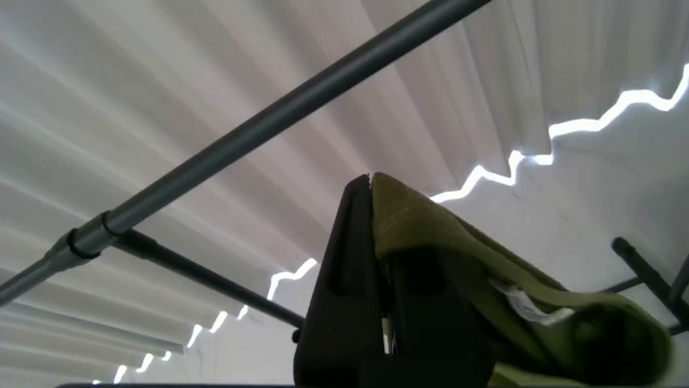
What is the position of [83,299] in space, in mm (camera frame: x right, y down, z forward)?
(-1061, 423, 1378)

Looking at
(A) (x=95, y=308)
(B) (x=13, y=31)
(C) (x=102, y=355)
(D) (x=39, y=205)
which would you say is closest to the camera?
(B) (x=13, y=31)

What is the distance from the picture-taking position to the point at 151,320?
158.7 cm

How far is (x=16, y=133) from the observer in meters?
0.877

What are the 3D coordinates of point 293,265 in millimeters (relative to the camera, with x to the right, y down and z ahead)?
(-240, 326, 1589)

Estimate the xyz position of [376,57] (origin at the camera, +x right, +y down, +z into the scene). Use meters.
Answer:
(0.019, -0.085, 0.216)

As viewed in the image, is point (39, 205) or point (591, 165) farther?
point (591, 165)

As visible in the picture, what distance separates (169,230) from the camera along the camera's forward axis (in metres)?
1.259

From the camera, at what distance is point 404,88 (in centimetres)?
104.9

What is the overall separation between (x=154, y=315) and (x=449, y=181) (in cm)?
143.9

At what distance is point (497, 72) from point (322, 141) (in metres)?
0.587

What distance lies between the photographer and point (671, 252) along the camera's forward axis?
39.98 inches

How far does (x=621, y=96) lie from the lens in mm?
1296

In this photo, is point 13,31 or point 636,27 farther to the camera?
point 636,27

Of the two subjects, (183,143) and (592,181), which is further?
(592,181)

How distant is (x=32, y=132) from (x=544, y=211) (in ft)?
5.234

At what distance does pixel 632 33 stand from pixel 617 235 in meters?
0.642

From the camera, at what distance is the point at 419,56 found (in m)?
0.976

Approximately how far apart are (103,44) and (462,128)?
1069mm

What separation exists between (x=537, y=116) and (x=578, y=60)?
0.202 metres

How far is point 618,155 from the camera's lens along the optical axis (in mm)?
1241

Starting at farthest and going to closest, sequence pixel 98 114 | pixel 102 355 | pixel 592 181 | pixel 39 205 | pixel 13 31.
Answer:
pixel 102 355
pixel 592 181
pixel 39 205
pixel 98 114
pixel 13 31

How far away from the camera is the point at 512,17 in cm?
95.5
